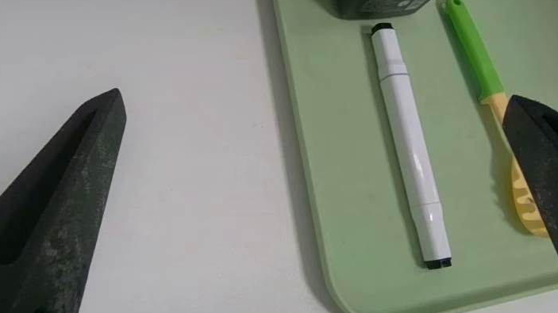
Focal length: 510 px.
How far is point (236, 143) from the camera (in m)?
0.28
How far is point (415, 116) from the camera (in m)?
0.31
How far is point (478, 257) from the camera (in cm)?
31.0
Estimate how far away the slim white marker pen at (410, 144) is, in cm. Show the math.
Actual size ≈ 15.2 cm
Edges: (381, 23), (440, 268)
Apparent size = √((440 − 381)² + (268 − 23)²) = 252 px
Depth = focal length × actual size / apparent size = 510 × 15.2 / 252 = 30.8 cm
